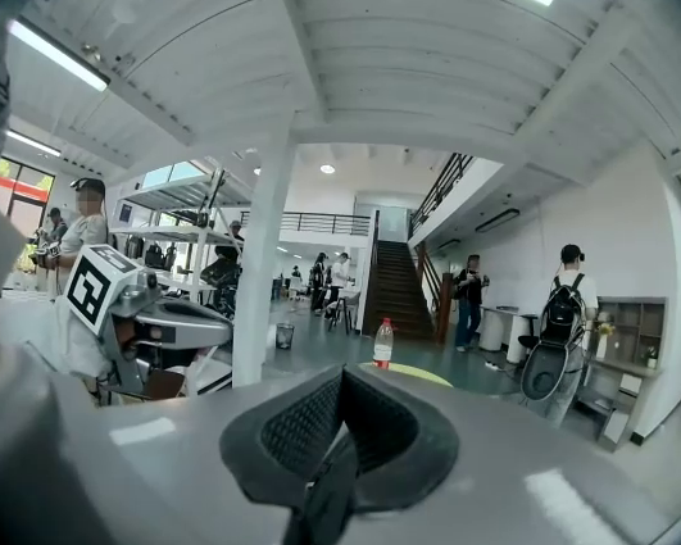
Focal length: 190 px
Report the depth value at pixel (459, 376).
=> 1.85 m.
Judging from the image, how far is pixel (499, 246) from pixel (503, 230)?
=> 0.35 m.
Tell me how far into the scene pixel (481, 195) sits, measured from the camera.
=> 2.26 m.
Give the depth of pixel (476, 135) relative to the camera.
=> 1.37 m.
